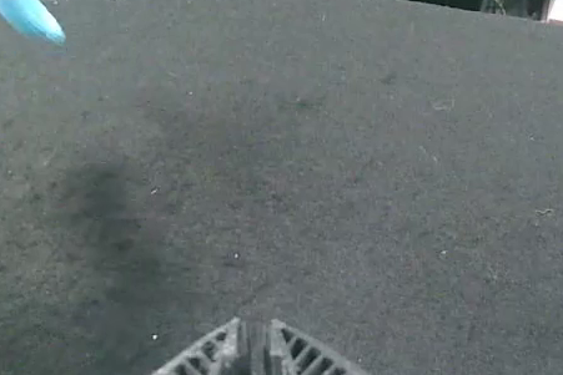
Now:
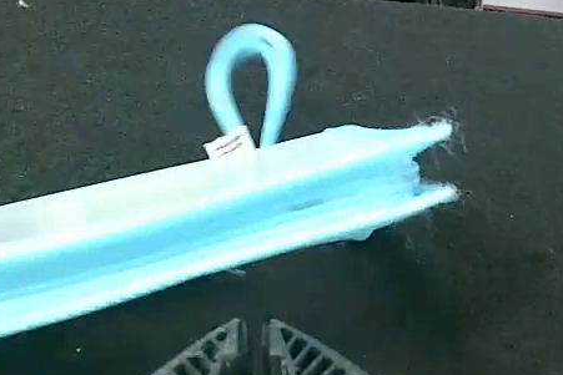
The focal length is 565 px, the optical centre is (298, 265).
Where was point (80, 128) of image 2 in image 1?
[162, 120]
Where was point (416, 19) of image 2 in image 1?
[499, 31]
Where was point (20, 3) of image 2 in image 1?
out of view
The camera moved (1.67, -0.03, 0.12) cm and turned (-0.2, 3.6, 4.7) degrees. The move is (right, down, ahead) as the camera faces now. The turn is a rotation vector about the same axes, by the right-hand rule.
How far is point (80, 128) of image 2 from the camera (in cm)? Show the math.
Match in image 1: (162, 120)
Lens distortion: small
With the camera's turn undone = (162, 120) rotated by (0.2, -3.6, -4.7) degrees = (112, 129)
Disparity in x = 112 - 80 = 32 px
Pixels from centre = 112 - 298 = -186 px
Depth = (focal length * move right - pixels from centre * move ahead) / disparity = (565 * 1.67 - (-186) * 0.12) / 32 = (943.55 - (-22.32)) / 32 = 965.87 / 32 = 30.2 cm
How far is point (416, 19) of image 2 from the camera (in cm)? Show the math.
Match in image 1: (499, 31)
Lens distortion: small
With the camera's turn undone = (499, 31) rotated by (0.2, -3.6, -4.7) degrees = (441, 19)
Disparity in x = 441 - 416 = 25 px
Pixels from centre = 441 - 298 = 143 px
Depth = (focal length * move right - pixels from centre * move ahead) / disparity = (565 * 1.67 - 143 * 0.12) / 25 = (943.55 - 17.16) / 25 = 926.39 / 25 = 37.1 cm
